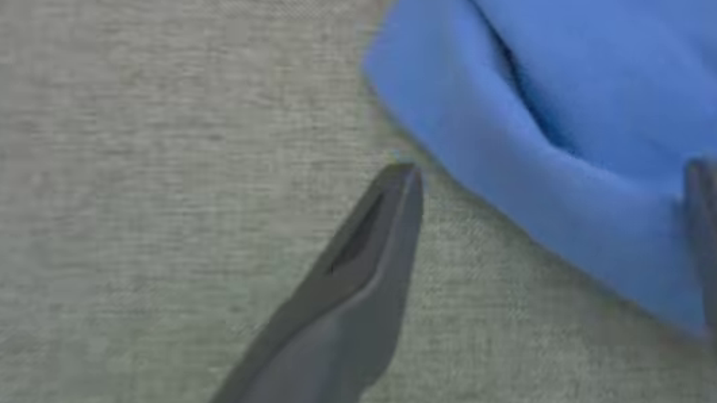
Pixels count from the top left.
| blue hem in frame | Yes. |
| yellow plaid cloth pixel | Can't see any yellow plaid cloth. |
